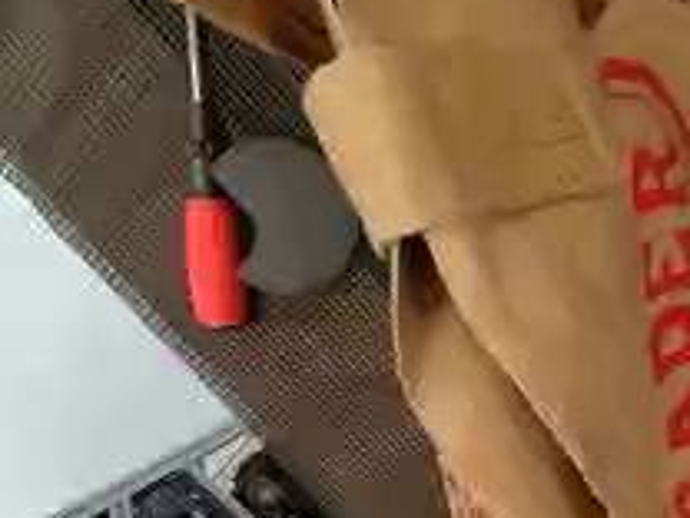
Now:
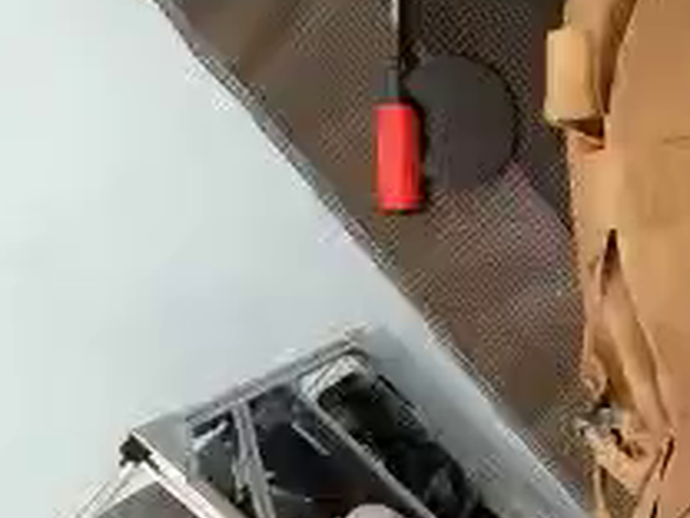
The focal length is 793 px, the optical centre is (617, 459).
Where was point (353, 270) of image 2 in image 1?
hidden
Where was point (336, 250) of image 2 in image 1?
hidden
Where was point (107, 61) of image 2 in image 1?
hidden
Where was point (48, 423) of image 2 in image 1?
out of view
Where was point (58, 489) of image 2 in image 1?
out of view
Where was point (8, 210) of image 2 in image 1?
out of view
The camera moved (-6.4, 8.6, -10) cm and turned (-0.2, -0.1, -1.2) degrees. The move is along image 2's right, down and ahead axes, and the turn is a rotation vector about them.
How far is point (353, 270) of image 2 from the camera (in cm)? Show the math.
Match in image 1: hidden, so can't triangulate
Depth by eye ~ 120.3 cm
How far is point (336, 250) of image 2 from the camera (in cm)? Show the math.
Match in image 1: hidden, so can't triangulate
Depth by eye ~ 119.5 cm
